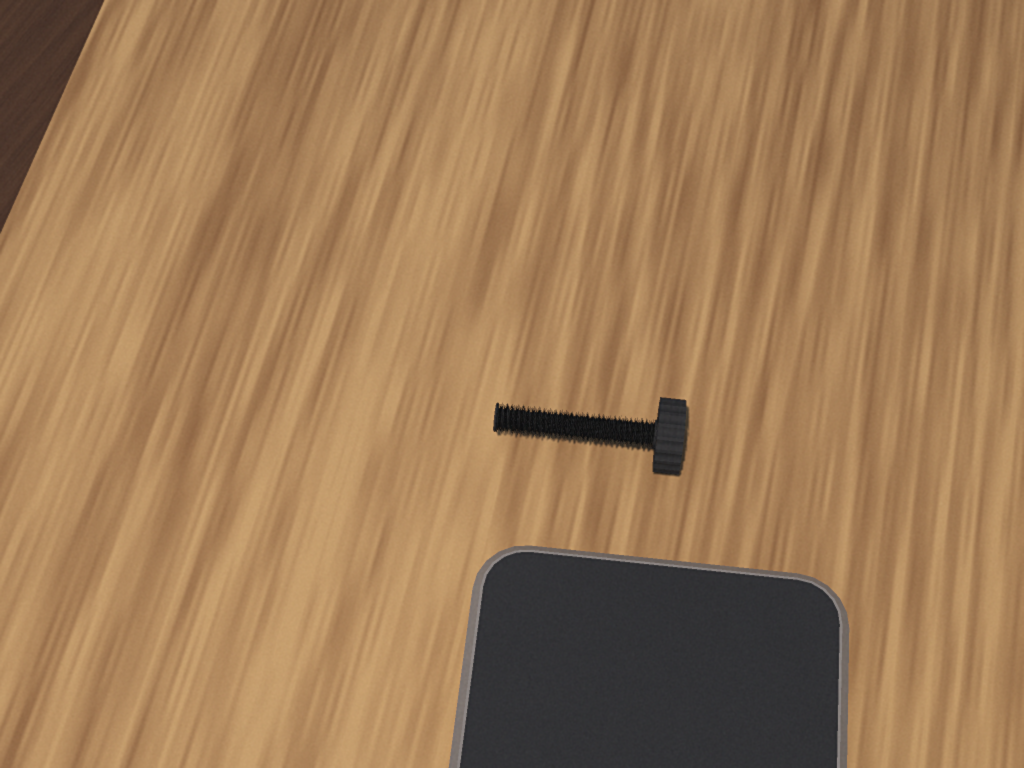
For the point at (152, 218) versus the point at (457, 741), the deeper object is the point at (152, 218).
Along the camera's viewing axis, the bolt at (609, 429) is 32.0 centimetres out.
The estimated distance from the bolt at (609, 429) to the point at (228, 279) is 8.7 centimetres.
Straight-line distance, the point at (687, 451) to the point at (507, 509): 3.7 centimetres.
